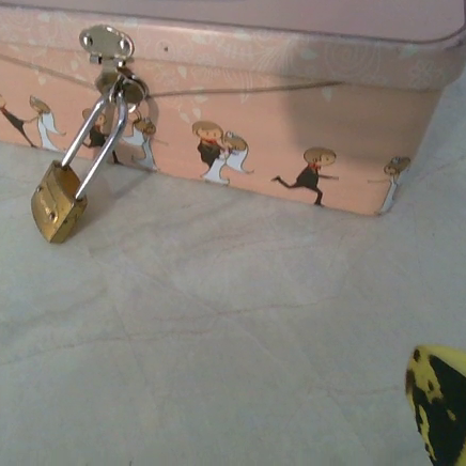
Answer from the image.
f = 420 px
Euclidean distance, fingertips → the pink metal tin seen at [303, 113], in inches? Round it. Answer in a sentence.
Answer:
The separation between the fingertips and the pink metal tin seen at [303, 113] measures 4 in.
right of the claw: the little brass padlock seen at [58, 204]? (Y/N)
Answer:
N.
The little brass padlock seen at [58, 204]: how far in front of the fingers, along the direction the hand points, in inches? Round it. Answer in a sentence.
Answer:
Along the tool axis, the little brass padlock seen at [58, 204] sits beyond the tool tip by 4 in.
